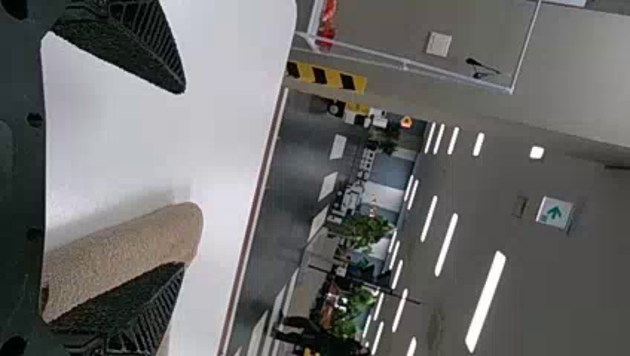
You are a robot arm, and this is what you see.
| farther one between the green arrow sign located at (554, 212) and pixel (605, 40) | green arrow sign located at (554, 212) |
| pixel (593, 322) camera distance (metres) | 2.18 |
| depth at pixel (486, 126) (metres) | 2.20 |
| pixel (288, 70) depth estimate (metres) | 2.13 |
